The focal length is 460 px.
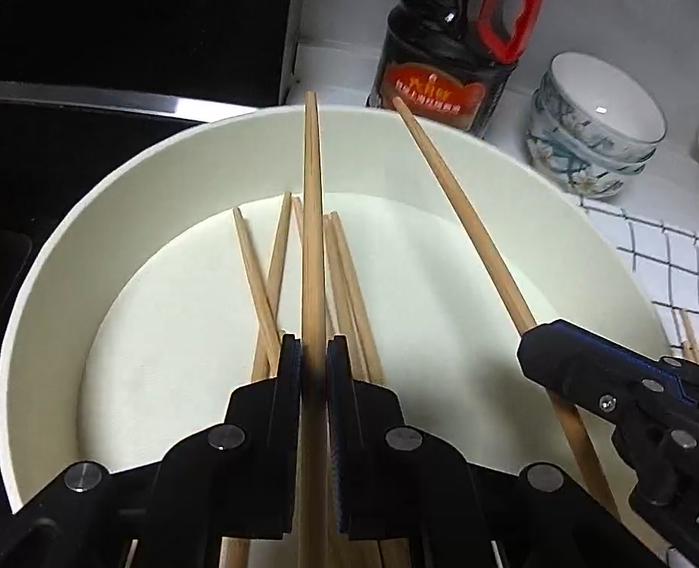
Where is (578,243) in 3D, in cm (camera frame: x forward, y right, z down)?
(23.4, 12.9, -2.0)

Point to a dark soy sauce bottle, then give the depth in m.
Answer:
[470,11], 0.252 m

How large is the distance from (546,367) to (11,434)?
0.173 m

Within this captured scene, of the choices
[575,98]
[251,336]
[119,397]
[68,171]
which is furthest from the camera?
[575,98]

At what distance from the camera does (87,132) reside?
0.307 m

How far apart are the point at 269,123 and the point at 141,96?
0.178 metres

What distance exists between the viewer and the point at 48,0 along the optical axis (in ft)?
0.829

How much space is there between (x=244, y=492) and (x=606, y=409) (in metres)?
0.096

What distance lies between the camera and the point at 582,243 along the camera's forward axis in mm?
232

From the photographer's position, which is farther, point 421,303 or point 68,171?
point 68,171

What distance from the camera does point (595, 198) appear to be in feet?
1.139

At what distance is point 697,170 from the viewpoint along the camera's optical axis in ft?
1.387

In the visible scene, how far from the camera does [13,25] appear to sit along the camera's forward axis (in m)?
0.266

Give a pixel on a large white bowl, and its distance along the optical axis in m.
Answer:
(45,303), 0.151 m

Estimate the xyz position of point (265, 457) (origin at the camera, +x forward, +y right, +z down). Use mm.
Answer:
(77, -14, 31)

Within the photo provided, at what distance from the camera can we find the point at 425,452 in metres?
0.079

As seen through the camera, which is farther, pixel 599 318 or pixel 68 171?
pixel 68 171

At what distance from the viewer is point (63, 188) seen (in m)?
0.270

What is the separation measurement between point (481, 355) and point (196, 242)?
16.5 centimetres
